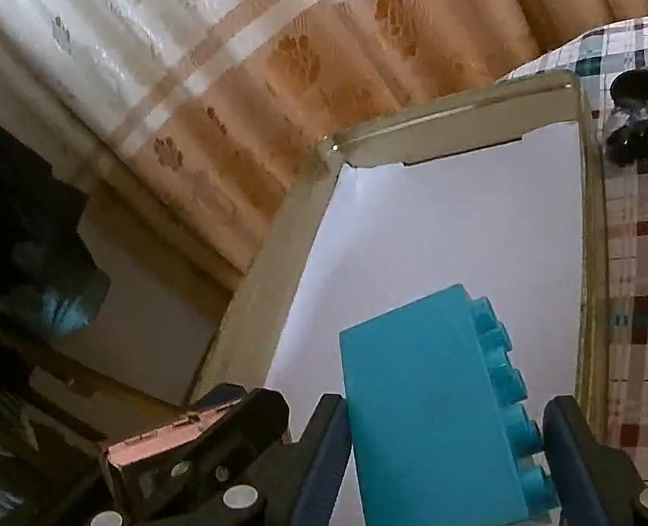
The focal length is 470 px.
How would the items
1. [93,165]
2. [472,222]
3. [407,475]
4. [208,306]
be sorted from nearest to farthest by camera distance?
[407,475] → [472,222] → [93,165] → [208,306]

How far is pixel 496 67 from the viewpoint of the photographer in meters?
0.476

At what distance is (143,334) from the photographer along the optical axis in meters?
1.336

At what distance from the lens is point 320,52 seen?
0.605m

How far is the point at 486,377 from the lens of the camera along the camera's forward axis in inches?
3.94

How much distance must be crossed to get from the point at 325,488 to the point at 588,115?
0.716ft

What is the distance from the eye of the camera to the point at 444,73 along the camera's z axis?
0.508 m

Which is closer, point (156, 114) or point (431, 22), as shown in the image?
point (431, 22)

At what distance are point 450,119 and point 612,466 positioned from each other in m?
0.266

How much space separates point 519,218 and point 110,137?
891 millimetres

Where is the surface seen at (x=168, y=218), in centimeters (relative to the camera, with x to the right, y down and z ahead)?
(-36.7, -10.4, 105.7)

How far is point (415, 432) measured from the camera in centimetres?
10.2

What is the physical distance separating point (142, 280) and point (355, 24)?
3.560 ft

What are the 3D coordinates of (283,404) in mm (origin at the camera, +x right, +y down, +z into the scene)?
(-16, 50, 164)

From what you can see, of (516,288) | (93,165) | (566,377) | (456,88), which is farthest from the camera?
(93,165)

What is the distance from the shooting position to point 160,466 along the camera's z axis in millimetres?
137

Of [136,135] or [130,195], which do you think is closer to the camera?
[136,135]

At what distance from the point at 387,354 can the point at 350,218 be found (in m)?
0.223

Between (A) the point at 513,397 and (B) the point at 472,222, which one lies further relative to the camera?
(B) the point at 472,222

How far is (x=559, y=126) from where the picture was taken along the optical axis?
0.260 meters

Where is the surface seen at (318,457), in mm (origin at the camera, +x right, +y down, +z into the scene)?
(-3, 40, 92)

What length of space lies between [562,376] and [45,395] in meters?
1.083

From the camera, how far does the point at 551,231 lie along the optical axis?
22.1cm
